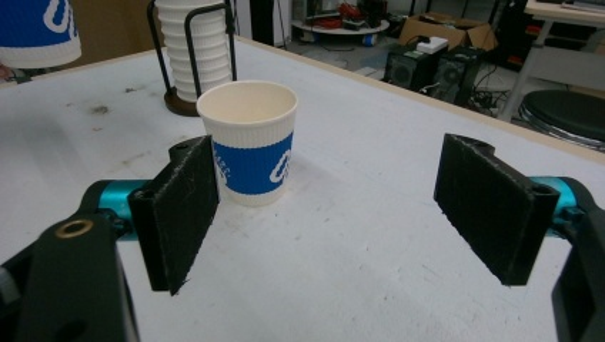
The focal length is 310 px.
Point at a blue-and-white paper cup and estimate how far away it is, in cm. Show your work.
Pixel: (246, 109)
Edge pixels: (246, 81), (246, 204)
Apparent size = 204 − 81 = 123 px
Real size ≈ 10.8 cm
Distance from the camera = focal length × real size ÷ apparent size = 310 × 10.8 ÷ 123 = 27.2 cm
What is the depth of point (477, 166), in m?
0.088
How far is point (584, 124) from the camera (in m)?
0.861
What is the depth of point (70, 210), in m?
0.271
